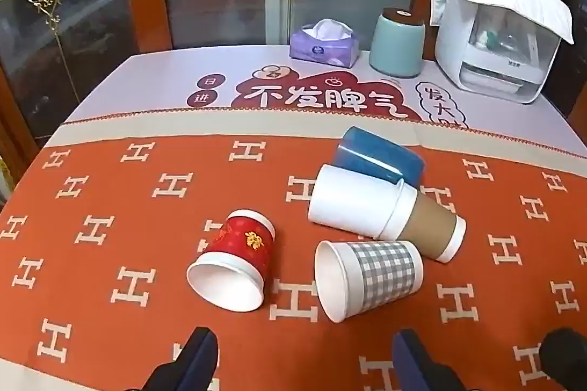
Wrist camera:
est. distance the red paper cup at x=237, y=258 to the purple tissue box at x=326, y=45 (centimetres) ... 55.9
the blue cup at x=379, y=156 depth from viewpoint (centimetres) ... 38.5
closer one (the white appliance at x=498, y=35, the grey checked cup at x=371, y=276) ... grey checked cup
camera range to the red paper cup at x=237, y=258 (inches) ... 11.1
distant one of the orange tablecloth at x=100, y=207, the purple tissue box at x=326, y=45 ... purple tissue box
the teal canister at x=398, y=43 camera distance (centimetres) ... 57.6
